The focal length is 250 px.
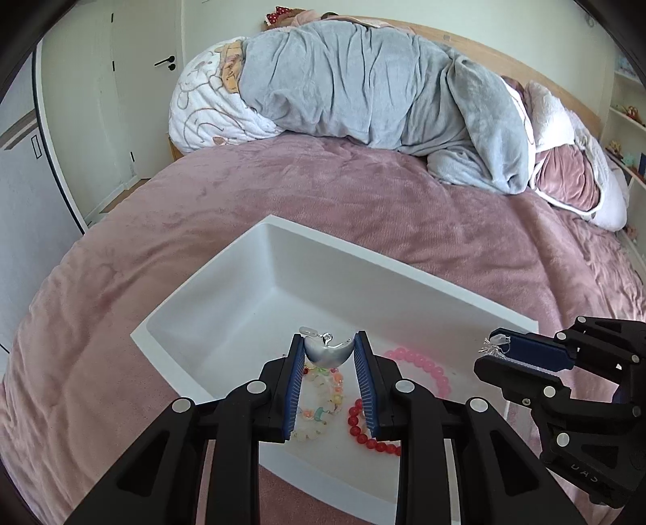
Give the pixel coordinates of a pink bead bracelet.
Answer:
[421, 363]

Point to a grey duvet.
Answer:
(384, 81)

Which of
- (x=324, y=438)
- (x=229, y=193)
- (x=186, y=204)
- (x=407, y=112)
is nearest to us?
(x=324, y=438)

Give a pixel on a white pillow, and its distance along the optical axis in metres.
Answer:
(202, 117), 0.523 metres

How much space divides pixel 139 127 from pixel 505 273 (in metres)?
2.391

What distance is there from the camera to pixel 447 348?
0.218 m

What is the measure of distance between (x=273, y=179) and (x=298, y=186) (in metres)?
0.061

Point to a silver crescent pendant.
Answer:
(328, 353)

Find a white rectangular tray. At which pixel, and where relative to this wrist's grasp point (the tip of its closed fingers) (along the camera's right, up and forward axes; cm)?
(363, 259), offset (3.3, 5.2, 7.8)

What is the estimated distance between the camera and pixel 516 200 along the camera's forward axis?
0.450 meters

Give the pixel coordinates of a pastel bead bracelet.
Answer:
(323, 400)

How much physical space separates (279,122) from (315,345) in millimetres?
704

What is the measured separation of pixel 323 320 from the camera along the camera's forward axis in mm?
281

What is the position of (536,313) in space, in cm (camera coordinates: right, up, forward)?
(29.7, -4.8, 25.3)

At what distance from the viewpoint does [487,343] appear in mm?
126

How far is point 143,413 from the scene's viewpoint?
0.172 m

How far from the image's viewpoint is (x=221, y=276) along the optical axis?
22.1 cm

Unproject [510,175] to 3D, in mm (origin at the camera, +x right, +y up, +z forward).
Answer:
(448, 250, 439)

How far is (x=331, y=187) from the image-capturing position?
468 mm

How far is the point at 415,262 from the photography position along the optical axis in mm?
335

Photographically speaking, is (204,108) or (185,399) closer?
(185,399)

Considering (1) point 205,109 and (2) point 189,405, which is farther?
(1) point 205,109

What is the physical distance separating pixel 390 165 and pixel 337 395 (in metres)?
0.552
